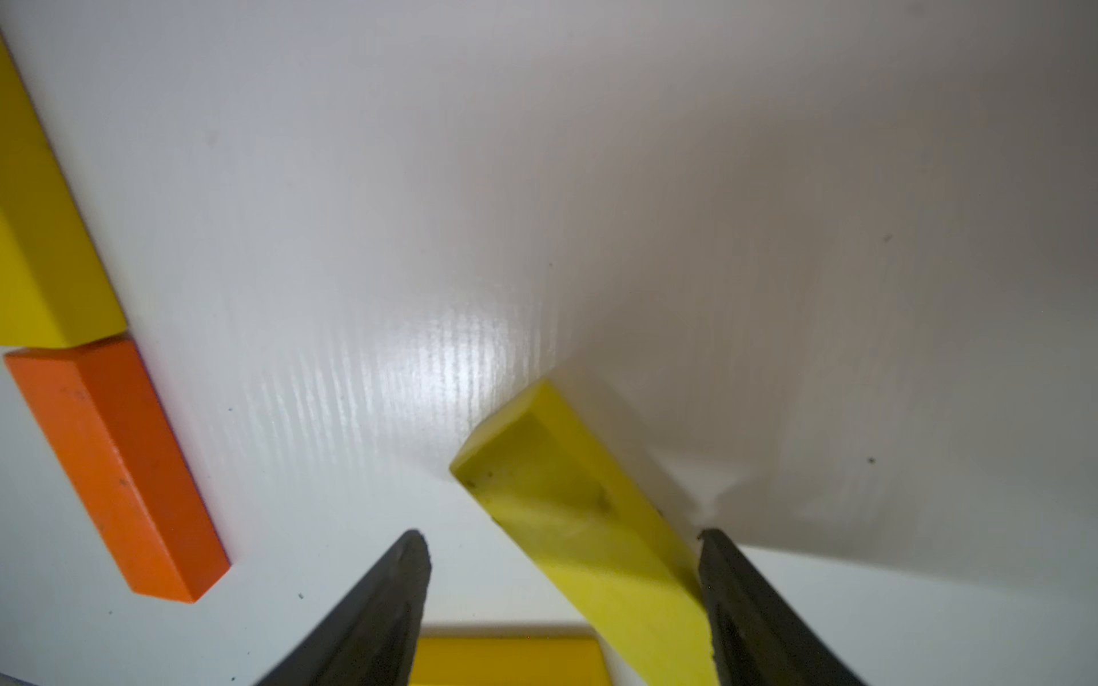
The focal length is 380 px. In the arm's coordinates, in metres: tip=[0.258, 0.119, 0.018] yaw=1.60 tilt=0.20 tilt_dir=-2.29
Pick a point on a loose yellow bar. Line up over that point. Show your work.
Loose yellow bar: at (569, 511)
Spot straight below the gripper: (560, 553)
Gap right in the picture: about 0.002 m
Gap up in the picture: about 0.013 m
Picture right, in the arm's axes = (cos(yaw), sin(yaw)) = (cos(1.60), sin(1.60)) = (-0.029, 1.000)
Picture up, in the arm's axes = (-sin(yaw), cos(yaw)) = (-1.000, -0.029)
Move = gap right * picture right + gap up * picture up = 0.002 * (-0.029, 1.000) + 0.013 * (-1.000, -0.029) = (-0.013, 0.002) m
Target = tip + move = (0.258, 0.119) + (-0.013, 0.002) = (0.245, 0.121) m
Distance to move = sqrt((-0.013)^2 + 0.002^2) = 0.013 m
Already lined up (within 0.02 m)? 0.013 < 0.02, so yes
